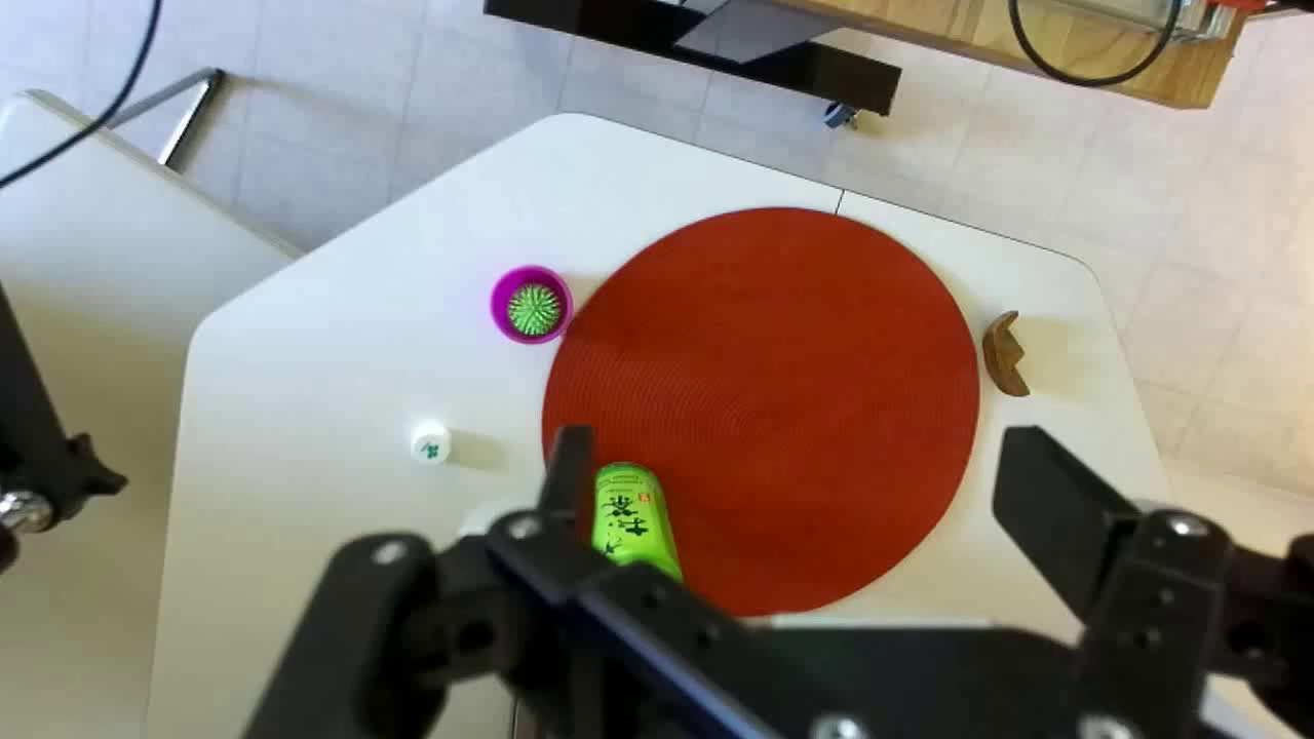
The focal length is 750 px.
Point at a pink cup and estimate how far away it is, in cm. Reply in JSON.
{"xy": [500, 309], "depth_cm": 55.0}
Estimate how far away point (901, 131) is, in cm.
126.4
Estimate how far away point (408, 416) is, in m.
0.60
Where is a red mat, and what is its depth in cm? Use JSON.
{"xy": [760, 390], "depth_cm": 61.2}
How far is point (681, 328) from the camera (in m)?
0.59
